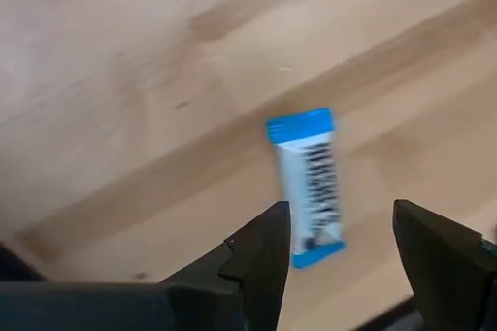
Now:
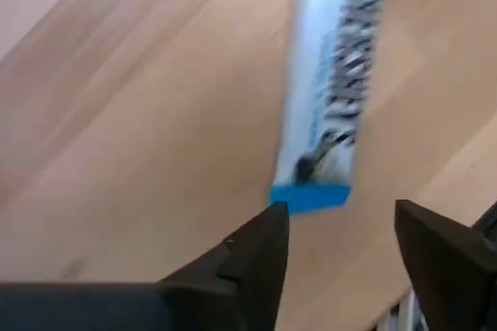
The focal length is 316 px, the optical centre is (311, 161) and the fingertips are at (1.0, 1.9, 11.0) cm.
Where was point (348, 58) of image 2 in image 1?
[319, 178]
